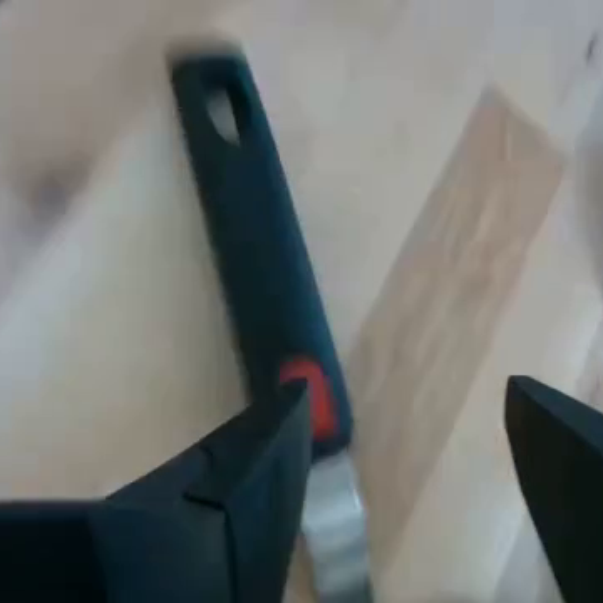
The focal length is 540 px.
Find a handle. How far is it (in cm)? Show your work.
Pixel: (250, 216)
Edges: (218, 266), (304, 245)
Apparent size = sqrt((304 - 218)^2 + (266 - 245)^2) = 89 px
Actual size ≈ 2.4 cm
Depth = focal length * actual size / apparent size = 540 * 2.4 / 89 = 14.6 cm
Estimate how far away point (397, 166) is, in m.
0.18
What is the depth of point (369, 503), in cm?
17.2
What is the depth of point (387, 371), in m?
0.18
